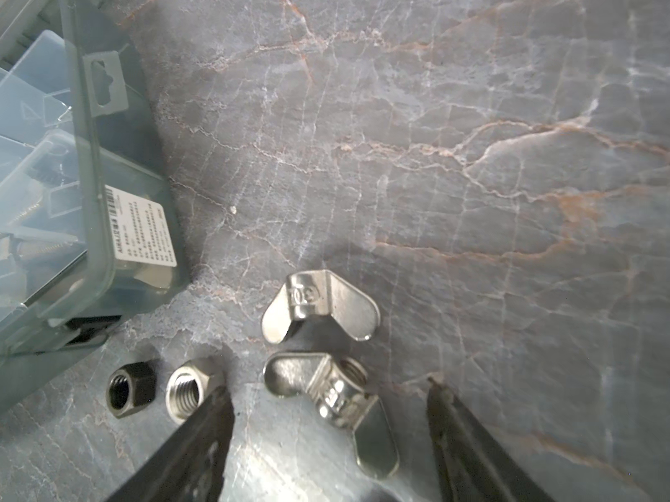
closer one (the black nut at <130, 389>, the silver wing nut at <336, 393>) = silver wing nut
deeper of pixel <332, 243> and pixel <29, 456> = pixel <29, 456>
farther item, pixel <223, 256> vs pixel <18, 482> = pixel <18, 482>
range to pixel <39, 289> (millimeters) = 191
pixel <15, 78> depth value (millimeters) = 142
